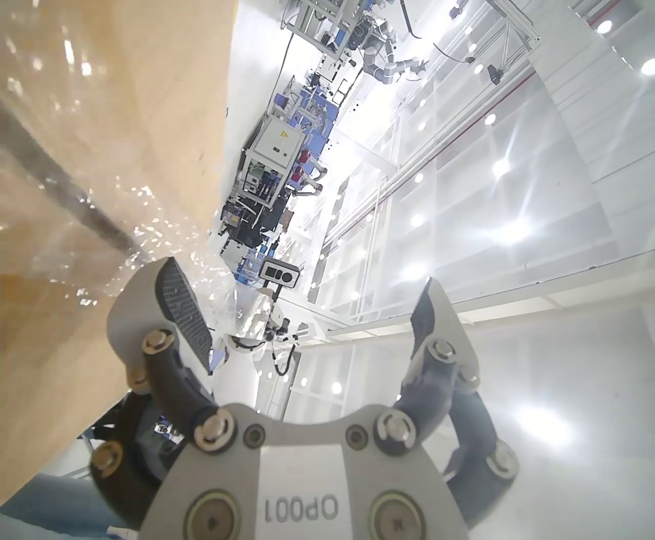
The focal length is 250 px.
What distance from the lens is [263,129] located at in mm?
4433

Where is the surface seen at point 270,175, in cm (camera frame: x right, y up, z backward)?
(-78.7, 175.9, -474.2)

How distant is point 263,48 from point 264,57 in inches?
9.99

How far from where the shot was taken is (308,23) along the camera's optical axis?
298.1cm

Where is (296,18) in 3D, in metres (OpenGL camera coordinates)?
(-0.195, 3.252, -3.031)

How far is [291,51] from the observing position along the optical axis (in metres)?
4.213

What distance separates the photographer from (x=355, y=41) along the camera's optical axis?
10.160ft

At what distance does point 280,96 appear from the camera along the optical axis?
5.055m

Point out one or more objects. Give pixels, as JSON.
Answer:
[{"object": "box", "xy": [101, 128]}]

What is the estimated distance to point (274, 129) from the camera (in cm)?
452.5

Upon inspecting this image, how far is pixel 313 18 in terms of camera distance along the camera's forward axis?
2950mm

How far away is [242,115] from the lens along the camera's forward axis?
330.0 cm
